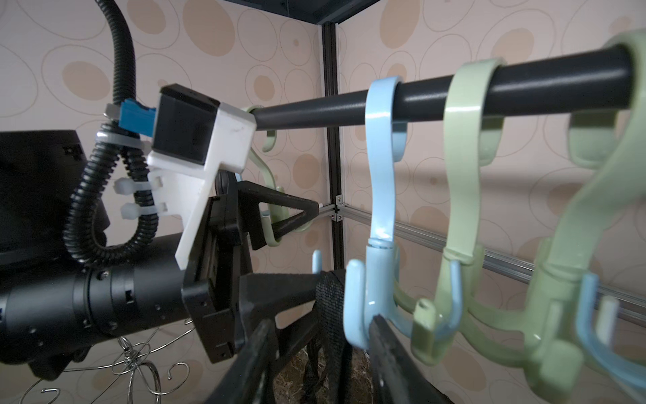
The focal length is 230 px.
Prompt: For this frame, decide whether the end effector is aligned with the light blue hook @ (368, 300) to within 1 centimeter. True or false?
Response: false

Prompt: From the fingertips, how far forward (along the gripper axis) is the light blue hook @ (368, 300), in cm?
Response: 0.9

